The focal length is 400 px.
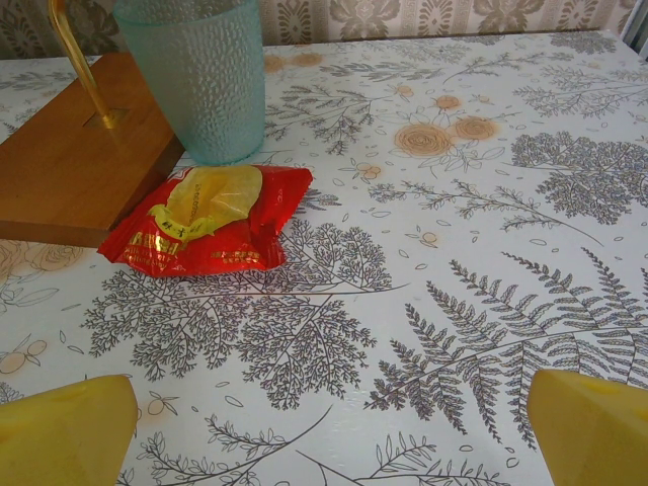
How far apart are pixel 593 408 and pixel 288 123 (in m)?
0.272

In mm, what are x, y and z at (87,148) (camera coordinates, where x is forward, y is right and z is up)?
(262, -160, 63)

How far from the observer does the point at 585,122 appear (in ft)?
0.942

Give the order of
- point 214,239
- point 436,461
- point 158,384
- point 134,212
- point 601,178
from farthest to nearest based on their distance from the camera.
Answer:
point 601,178
point 134,212
point 214,239
point 158,384
point 436,461

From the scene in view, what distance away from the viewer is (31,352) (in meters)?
0.185

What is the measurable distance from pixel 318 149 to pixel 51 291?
182mm

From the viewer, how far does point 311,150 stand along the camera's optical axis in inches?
10.97

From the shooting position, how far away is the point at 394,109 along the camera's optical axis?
1.010 ft

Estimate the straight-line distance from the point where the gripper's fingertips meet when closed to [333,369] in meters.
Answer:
0.083

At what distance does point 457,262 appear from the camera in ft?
0.684

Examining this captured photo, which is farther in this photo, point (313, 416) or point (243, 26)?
point (243, 26)

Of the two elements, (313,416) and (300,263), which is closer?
(313,416)

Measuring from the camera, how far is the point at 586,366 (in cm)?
16.9

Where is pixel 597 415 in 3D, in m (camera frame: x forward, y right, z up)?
(0.071, 0.049, -0.032)

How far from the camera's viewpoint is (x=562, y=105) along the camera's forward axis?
0.303 metres

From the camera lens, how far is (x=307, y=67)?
1.188 ft

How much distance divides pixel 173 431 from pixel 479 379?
129mm

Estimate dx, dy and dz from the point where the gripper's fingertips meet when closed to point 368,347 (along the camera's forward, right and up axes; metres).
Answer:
(0.086, 0.017, -0.012)

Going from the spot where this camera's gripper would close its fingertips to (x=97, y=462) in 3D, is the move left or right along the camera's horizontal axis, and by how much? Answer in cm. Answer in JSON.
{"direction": "left", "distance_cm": 4.8}

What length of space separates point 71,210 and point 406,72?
28.1cm

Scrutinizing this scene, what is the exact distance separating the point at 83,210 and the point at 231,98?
10.5cm

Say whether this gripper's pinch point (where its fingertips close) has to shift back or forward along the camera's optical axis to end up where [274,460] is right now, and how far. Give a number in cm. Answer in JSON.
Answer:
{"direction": "forward", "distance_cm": 5.8}

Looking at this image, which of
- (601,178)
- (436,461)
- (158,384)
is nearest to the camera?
(436,461)

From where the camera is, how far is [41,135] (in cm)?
27.5

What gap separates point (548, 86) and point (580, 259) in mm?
186

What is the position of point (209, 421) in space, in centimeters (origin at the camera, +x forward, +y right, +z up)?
(16.1, -4.8, -7.4)

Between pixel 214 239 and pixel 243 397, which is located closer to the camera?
pixel 243 397
